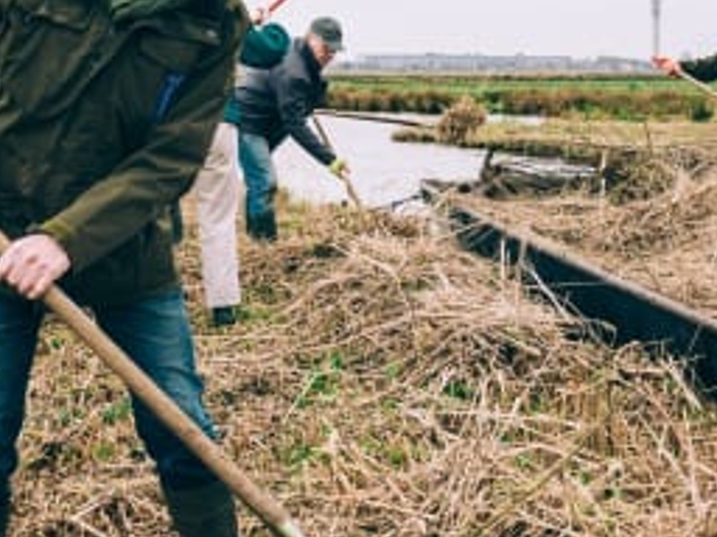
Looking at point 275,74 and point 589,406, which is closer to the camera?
point 589,406

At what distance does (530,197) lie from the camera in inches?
421

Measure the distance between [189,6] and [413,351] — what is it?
113 inches

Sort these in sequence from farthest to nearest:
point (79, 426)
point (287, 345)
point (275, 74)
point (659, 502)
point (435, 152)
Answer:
1. point (435, 152)
2. point (275, 74)
3. point (287, 345)
4. point (79, 426)
5. point (659, 502)

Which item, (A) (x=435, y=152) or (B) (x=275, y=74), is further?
(A) (x=435, y=152)

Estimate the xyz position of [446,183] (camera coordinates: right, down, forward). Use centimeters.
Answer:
(80, -77, 1059)

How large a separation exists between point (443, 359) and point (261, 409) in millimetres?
793

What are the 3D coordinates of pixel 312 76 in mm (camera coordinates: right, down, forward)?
(-299, -1345, 8375)

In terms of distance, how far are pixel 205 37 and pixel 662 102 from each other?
3042cm

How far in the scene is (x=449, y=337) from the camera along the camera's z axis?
5.39m

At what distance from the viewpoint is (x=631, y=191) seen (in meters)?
10.0

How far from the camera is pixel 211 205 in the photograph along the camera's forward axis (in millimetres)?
6577

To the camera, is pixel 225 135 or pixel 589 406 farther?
pixel 225 135

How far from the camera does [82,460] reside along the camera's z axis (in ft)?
15.5

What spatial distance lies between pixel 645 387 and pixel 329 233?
166 inches

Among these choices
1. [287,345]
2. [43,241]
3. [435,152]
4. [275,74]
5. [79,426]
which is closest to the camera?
[43,241]

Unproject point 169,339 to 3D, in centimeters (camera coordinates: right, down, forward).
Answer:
(-46, 18, 321)

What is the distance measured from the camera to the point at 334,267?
732cm

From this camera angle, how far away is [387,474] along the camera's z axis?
408 centimetres

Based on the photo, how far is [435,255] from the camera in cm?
666

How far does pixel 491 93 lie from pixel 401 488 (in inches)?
1429

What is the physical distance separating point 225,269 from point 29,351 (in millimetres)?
3623

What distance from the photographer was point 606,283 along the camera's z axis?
18.0 ft
